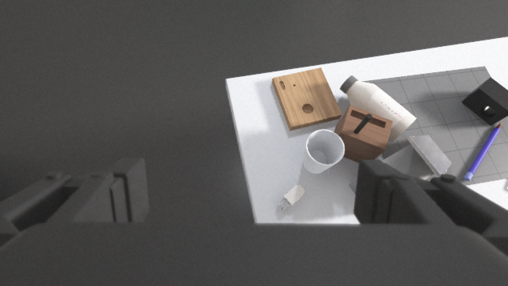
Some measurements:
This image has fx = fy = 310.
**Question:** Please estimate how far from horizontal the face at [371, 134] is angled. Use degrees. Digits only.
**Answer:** 0

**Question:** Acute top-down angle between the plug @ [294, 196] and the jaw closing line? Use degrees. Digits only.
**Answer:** 42

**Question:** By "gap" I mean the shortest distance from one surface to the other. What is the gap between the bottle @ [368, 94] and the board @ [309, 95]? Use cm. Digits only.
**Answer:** 1.3

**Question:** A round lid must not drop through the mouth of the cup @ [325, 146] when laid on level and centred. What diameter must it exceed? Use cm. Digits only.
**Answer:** 5.1

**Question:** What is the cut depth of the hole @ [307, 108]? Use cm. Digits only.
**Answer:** 0.7

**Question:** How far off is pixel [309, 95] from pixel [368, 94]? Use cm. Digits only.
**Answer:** 9.4

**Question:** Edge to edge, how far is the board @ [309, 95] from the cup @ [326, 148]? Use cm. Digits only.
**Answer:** 4.1

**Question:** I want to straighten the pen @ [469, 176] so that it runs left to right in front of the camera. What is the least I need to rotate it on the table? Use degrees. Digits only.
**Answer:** 49

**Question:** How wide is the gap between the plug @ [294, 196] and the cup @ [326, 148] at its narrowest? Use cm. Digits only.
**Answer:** 2.9

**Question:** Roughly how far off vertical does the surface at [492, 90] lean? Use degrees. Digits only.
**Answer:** 90

